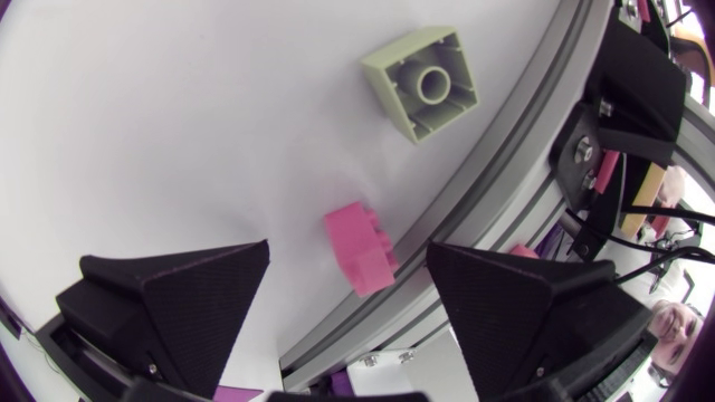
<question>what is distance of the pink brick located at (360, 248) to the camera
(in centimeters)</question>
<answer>Close to 9.9 cm.</answer>
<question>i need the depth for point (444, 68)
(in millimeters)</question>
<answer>Close to 86 mm.</answer>
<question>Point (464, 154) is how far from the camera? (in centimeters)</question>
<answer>About 12.4 cm from the camera.</answer>
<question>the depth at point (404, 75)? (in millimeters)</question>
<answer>Roughly 80 mm.</answer>
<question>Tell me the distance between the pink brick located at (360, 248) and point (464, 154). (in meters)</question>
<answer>Roughly 0.075 m in a straight line.</answer>
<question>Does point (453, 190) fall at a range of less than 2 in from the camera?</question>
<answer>Nope.</answer>
